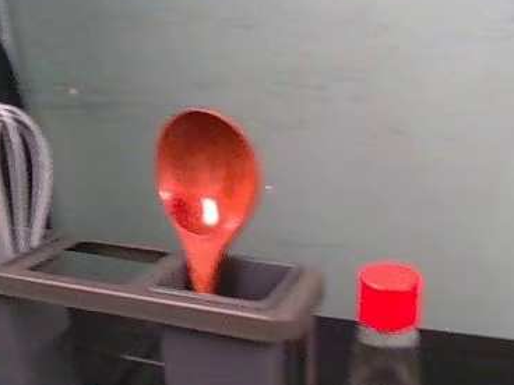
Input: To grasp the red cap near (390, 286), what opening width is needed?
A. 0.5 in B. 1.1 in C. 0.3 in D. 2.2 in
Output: B.
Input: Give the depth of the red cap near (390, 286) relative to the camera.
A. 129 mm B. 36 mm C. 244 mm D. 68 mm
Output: C.
